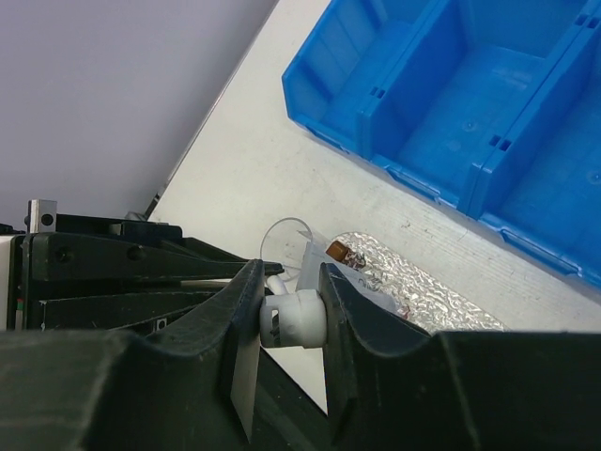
How far apart, point to point, are the spot at (x=362, y=426) and the spot at (x=434, y=112)?
(1) 20 inches (2) 11 inches
-> 1
Give the depth of the spot at (x=278, y=170) relative to the camera.
(1) 66 inches (2) 25 inches (3) 40 inches (4) 107 inches
-> 2
Give the depth of the spot at (x=71, y=59) relative to the camera.
(1) 11 inches (2) 51 inches (3) 23 inches
-> 3
So how far away from us is the spot at (x=434, y=112) in this picture?
(1) 20 inches (2) 39 inches (3) 74 inches
-> 1
what is distance between the spot at (x=71, y=59) and the spot at (x=34, y=269)
(1) 22 inches (2) 37 inches
-> 1
